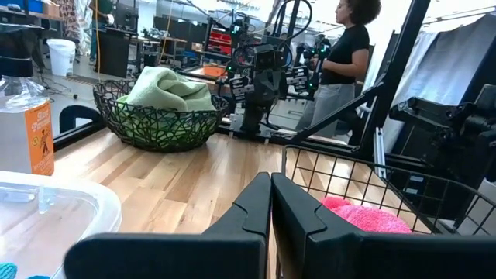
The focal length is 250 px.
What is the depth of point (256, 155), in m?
0.661
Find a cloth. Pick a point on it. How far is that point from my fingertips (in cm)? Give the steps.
Where the fingertips would meet: at (272, 185), depth ≈ 11.0 cm
Cloth: at (164, 91), depth ≈ 51.8 cm
Forward = object depth - fingertip depth = 51.8 - 11.0 = 40.8 cm
Right of the fingertips ≈ -18.6 cm
Down from the fingertips ≈ -12.2 cm
Total distance = √(forward² + right² + down²) = √(40.8² + (-18.6)² + (-12.2)²) = 46.5 cm
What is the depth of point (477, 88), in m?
1.776
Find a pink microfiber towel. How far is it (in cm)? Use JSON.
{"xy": [373, 220], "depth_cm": 30.7}
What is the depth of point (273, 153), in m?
0.697
